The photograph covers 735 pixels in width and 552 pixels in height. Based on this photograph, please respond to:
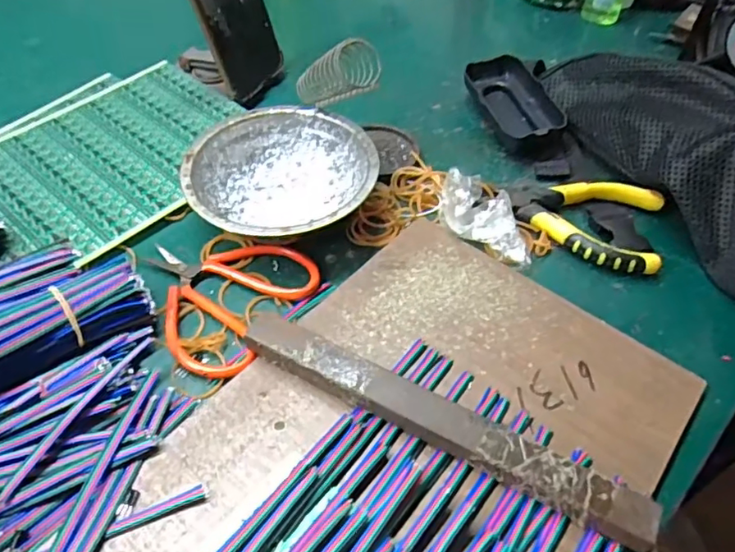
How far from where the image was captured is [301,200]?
0.402 m

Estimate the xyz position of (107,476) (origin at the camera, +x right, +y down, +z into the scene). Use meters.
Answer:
(-0.124, 0.096, 0.266)

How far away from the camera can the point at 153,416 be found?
0.946 feet

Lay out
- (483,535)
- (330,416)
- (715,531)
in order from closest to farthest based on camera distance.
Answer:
(483,535), (330,416), (715,531)

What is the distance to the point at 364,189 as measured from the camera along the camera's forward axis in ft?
1.177

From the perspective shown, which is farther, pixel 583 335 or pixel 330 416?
pixel 583 335

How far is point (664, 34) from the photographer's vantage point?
577 mm

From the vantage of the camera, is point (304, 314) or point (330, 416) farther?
point (304, 314)

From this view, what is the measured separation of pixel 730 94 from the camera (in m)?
0.373

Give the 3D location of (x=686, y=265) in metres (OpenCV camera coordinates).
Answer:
(0.216, -0.007, 0.378)

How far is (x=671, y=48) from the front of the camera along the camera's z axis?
1.841ft

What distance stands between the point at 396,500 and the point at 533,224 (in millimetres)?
218

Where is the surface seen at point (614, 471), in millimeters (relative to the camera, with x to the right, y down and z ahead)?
(124, 98, 279)

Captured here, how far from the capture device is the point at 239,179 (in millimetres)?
409

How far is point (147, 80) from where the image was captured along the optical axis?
0.487 m

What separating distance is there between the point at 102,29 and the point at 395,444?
54.4 centimetres

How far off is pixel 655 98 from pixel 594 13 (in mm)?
245

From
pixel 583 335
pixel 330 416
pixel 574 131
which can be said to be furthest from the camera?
pixel 574 131

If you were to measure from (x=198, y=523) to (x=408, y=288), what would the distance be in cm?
17.5

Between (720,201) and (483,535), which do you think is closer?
(483,535)

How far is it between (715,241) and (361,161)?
241 millimetres

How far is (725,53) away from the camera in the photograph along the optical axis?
0.483 m

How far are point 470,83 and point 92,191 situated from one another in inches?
12.48
